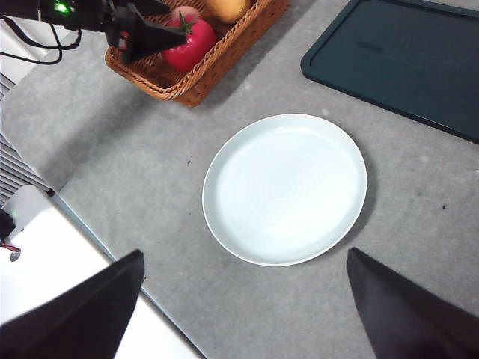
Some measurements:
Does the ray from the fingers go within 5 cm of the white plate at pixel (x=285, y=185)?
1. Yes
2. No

2

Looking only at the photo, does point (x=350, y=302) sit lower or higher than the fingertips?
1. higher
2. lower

2

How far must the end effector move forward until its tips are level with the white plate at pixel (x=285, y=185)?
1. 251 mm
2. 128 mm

1

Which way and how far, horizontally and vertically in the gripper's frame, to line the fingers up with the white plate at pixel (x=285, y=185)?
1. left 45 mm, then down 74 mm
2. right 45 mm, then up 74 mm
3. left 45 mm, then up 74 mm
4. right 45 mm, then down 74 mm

4

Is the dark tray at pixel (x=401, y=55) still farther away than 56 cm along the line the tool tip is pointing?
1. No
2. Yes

1

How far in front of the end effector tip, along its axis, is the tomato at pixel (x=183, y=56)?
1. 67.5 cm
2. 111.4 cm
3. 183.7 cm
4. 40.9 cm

4

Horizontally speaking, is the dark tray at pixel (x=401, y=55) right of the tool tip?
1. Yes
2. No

1

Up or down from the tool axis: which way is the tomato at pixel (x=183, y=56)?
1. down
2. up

2

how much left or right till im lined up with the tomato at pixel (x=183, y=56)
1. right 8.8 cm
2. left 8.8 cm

2

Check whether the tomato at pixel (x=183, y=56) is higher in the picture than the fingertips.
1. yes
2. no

1

